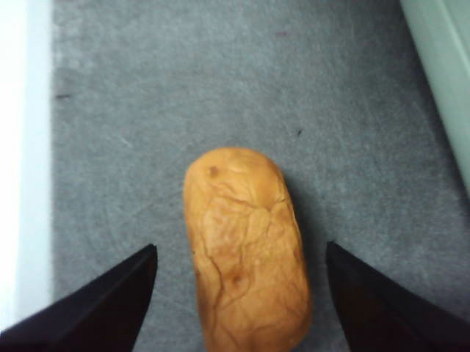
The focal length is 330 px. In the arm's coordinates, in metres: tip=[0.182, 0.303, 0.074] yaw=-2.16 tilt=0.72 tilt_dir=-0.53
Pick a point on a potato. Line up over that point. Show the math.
Potato: at (253, 291)
Where the gripper would land: (243, 255)
Offset right in the picture ~ 0.003 m
Offset up in the picture ~ -0.012 m
Picture right, in the arm's axes = (cos(yaw), sin(yaw)) = (cos(-2.16), sin(-2.16)) = (-0.556, -0.831)
Picture up, in the arm's axes = (-sin(yaw), cos(yaw)) = (0.831, -0.556)
Move = offset right * picture right + offset up * picture up = 0.003 * (-0.556, -0.831) + (-0.012) * (0.831, -0.556) = (-0.012, 0.004) m
Goal = tip + move = (0.182, 0.303) + (-0.012, 0.004) = (0.170, 0.307) m
Length of the move = sqrt((-0.012)**2 + 0.004**2) = 0.013 m
Already lined up (within 0.02 m)? 0.013 < 0.02, so yes
